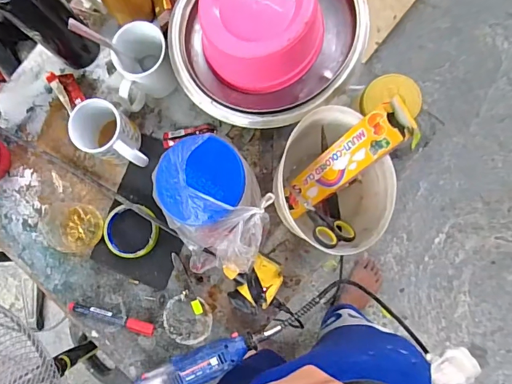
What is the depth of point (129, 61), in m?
0.56
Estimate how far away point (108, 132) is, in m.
0.59
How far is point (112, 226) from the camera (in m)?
0.65
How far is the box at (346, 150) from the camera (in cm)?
51.5
